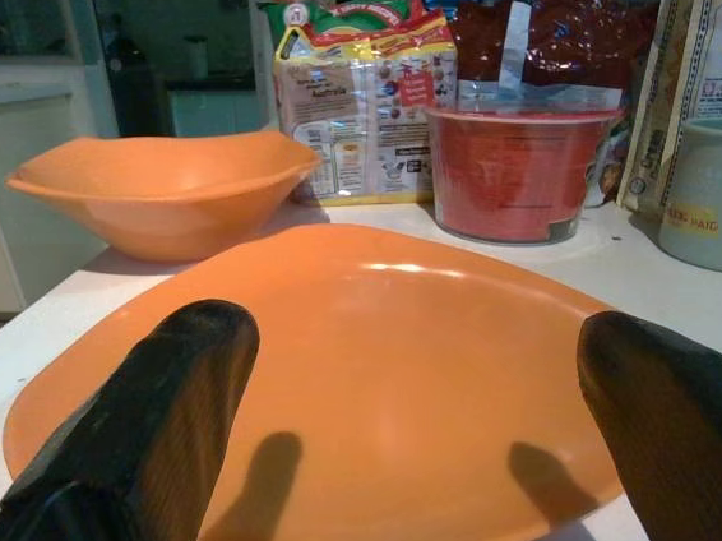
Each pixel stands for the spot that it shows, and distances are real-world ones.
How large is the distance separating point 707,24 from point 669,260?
0.153m

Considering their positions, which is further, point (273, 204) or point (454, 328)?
point (273, 204)

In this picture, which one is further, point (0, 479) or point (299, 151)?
point (299, 151)

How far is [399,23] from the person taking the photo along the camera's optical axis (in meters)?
0.434

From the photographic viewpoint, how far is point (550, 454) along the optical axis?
0.160m

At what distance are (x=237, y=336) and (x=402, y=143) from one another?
1.166ft

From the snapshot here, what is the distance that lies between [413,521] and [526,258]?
230mm

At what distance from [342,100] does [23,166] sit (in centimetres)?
22.5

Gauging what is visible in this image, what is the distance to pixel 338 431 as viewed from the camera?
0.598ft

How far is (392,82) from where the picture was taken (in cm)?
40.7

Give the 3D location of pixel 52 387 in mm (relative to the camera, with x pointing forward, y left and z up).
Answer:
(179, 106, -40)

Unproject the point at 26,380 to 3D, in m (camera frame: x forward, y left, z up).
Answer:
(0.214, 0.139, -0.046)

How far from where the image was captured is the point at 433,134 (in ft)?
1.175

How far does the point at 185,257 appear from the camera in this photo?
1.033 feet

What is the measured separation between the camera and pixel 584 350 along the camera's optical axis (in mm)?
97

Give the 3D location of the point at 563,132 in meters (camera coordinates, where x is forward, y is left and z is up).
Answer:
(0.314, -0.124, 0.085)

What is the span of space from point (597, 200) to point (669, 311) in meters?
0.188

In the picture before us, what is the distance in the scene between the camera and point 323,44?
1.407 ft

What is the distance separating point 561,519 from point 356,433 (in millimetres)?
74

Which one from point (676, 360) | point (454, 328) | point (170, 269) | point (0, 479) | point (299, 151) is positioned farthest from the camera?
point (299, 151)

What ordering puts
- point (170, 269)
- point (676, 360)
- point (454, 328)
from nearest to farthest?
point (676, 360) < point (454, 328) < point (170, 269)

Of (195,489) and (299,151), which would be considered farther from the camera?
(299,151)

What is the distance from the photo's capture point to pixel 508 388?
0.652ft
